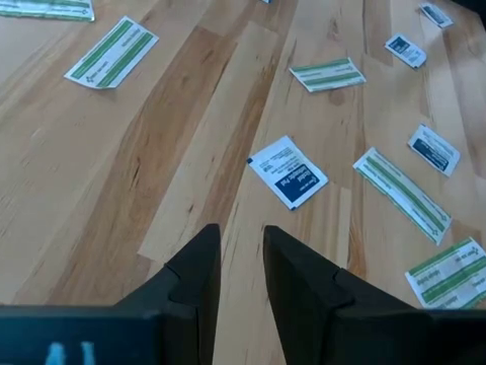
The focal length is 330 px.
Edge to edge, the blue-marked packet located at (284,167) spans 2.0 inches.
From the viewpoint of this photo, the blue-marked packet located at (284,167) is 9.9 inches away.
